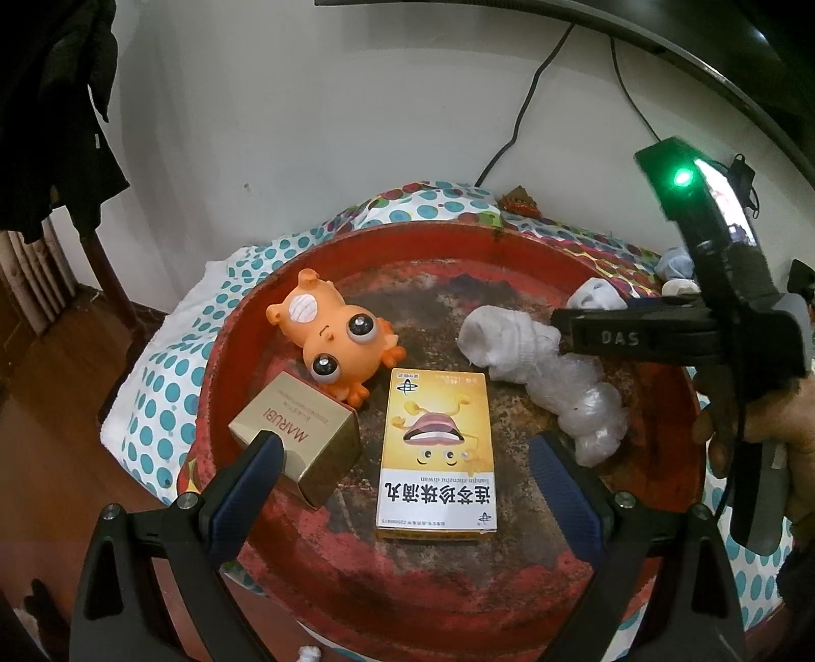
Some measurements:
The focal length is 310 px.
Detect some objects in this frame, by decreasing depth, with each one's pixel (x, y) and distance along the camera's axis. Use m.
polka dot cloth: [150, 428]; 0.273 m
orange toy: [344, 345]; 0.165 m
clear plastic bag: [557, 383]; 0.163 m
clear plastic bag: [598, 405]; 0.146 m
clear plastic bag: [591, 449]; 0.144 m
gold cardboard box: [319, 434]; 0.122 m

